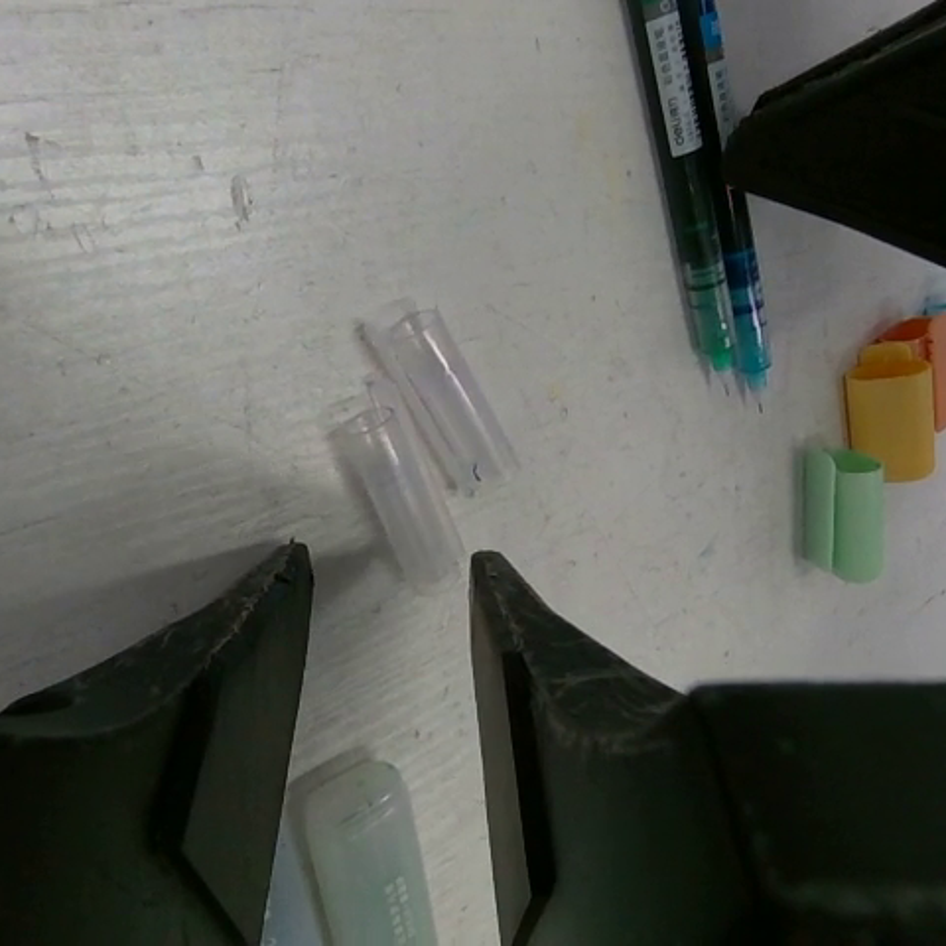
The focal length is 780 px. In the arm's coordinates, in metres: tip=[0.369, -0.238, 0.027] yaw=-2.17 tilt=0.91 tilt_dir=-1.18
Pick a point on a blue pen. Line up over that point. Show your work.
Blue pen: at (712, 89)
Going straight down, the gripper lands at: (355, 554)
Error right in the picture ~ 0.091 m
Error up in the picture ~ 0.103 m
Picture right, in the arm's axes = (cos(yaw), sin(yaw)) = (cos(-2.17), sin(-2.17)) = (-0.564, -0.826)
Picture up, in the arm's axes = (-sin(yaw), cos(yaw)) = (0.826, -0.564)
Move = error right * picture right + error up * picture up = 0.091 * (-0.564, -0.826) + 0.103 * (0.826, -0.564) = (0.034, -0.133) m
Target = tip + move = (0.369, -0.238) + (0.034, -0.133) = (0.403, -0.371) m
Length of the move = sqrt(0.034**2 + (-0.133)**2) = 0.137 m
Already lined up (within 0.02 m)? 0.137 >= 0.02, so no
